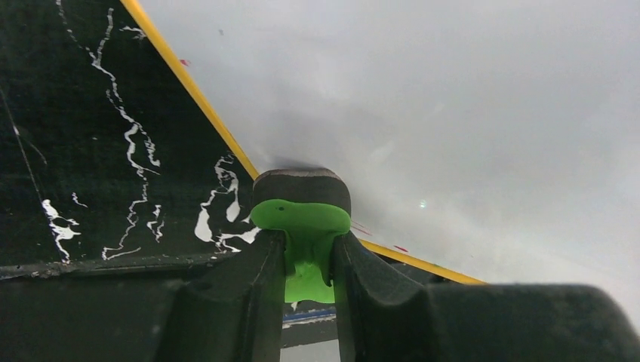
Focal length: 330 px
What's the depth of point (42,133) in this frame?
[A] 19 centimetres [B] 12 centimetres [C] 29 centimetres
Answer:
B
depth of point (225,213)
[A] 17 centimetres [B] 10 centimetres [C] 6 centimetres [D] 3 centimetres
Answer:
A
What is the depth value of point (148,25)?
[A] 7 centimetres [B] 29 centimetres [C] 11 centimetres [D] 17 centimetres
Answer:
C
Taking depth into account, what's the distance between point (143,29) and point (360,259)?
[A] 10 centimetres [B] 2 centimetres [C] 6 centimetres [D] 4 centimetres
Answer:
A
